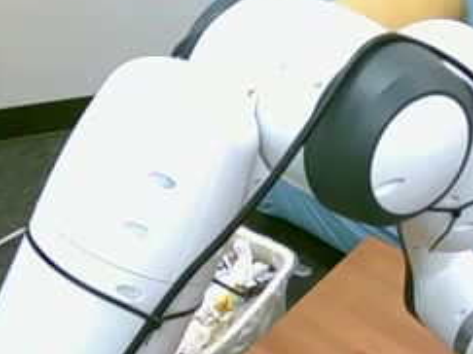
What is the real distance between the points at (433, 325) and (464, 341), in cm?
4.7
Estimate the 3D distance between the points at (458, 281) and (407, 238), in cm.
8.8
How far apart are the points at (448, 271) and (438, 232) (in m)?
0.210
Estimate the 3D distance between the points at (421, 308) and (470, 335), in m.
0.071
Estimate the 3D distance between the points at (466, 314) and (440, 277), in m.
0.051
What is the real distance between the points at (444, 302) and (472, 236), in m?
0.209
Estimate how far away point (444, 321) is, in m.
0.773
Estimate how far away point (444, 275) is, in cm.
78.3
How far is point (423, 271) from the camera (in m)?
0.773
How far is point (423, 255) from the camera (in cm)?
74.7
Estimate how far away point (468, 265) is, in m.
0.788
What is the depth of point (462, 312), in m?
0.757
